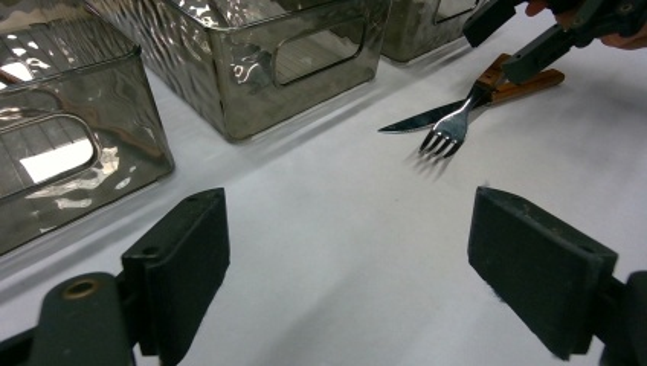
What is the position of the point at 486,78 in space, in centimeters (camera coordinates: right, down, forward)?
(13.3, -8.6, 26.9)

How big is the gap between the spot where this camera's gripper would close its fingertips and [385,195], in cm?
9.3

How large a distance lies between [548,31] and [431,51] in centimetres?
12.9

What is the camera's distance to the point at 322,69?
0.235 metres

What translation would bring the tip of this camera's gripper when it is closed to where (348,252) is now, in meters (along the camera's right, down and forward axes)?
(0.004, 0.029, 0.059)

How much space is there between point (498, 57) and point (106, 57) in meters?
0.323

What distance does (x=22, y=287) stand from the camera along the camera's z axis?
0.484ft

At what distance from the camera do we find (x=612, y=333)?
61 millimetres

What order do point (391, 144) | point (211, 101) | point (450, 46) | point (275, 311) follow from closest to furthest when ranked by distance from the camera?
point (275, 311)
point (211, 101)
point (391, 144)
point (450, 46)

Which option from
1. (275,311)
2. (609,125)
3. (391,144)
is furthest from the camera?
(609,125)

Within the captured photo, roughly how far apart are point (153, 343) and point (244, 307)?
0.282 feet

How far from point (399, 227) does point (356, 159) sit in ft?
0.191

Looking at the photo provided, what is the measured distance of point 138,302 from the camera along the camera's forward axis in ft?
0.210

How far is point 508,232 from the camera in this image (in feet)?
0.269

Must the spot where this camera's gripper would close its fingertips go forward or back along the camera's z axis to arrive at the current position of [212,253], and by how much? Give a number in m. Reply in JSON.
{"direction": "back", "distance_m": 0.028}

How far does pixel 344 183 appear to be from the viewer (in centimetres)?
20.6

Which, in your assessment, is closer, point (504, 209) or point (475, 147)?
point (504, 209)

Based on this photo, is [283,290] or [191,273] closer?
[191,273]

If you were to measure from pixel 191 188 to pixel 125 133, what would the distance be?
4.7cm

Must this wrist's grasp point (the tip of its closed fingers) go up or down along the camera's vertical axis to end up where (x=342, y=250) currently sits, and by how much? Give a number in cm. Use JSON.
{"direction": "down", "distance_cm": 2.8}

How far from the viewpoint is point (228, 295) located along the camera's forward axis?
6.01 inches

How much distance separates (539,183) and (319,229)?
15.3cm

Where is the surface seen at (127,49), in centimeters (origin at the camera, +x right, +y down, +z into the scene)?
(-9.4, -6.4, 15.8)

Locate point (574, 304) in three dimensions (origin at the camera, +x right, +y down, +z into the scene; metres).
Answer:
(0.050, 0.024, 0.066)

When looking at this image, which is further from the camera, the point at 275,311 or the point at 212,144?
the point at 212,144

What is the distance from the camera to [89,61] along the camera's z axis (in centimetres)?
24.5

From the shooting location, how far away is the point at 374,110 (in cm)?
26.2
